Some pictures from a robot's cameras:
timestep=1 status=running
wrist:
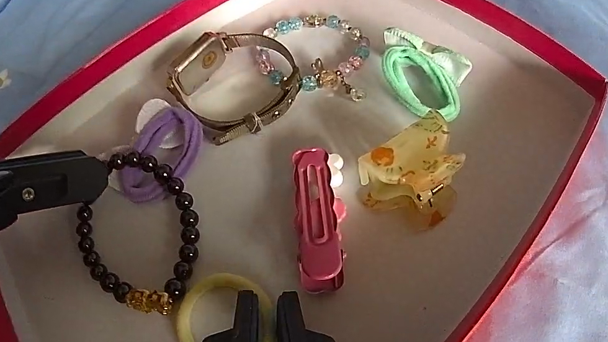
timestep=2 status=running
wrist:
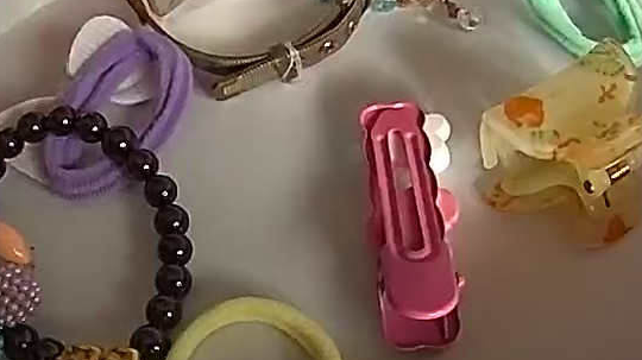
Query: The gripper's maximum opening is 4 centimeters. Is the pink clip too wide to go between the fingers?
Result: No.
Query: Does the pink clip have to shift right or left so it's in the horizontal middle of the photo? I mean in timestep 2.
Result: Left.
